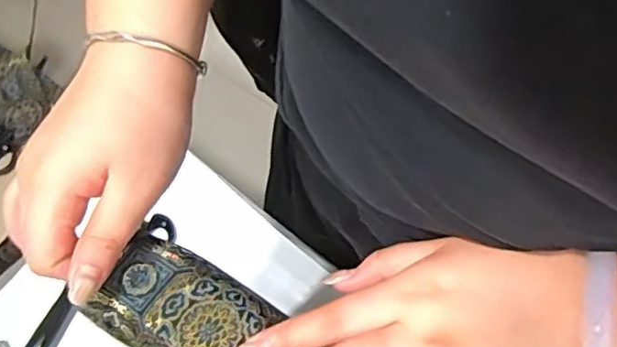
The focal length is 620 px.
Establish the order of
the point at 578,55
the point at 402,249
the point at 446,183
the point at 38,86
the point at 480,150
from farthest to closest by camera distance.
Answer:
the point at 38,86
the point at 402,249
the point at 446,183
the point at 480,150
the point at 578,55

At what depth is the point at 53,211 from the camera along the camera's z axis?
0.298m

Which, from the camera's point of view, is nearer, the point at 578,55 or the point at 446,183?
the point at 578,55

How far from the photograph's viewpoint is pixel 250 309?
31.7 cm

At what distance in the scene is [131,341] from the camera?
31.9cm

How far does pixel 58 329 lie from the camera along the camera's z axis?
2.169 ft

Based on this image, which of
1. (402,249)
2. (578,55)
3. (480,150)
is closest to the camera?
(578,55)

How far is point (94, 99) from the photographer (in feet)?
1.028

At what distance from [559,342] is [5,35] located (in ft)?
6.054

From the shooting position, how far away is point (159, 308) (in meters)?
0.317

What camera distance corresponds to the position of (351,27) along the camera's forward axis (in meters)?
0.197

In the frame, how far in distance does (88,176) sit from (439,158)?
165 millimetres

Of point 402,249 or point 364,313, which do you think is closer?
point 364,313

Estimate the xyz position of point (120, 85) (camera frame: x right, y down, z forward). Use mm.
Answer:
(-93, -42, 315)

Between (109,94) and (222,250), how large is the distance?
0.378 metres

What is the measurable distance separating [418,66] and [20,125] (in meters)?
0.716

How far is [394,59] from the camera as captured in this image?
0.192 metres

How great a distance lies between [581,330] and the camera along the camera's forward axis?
0.269 m

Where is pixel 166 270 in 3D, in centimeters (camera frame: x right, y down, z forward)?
(-7.5, 5.2, 32.6)

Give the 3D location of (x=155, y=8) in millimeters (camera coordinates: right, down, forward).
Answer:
(-77, -82, 326)

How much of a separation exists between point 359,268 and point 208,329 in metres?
0.086

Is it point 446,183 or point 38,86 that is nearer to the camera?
point 446,183

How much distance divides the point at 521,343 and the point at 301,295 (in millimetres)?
419
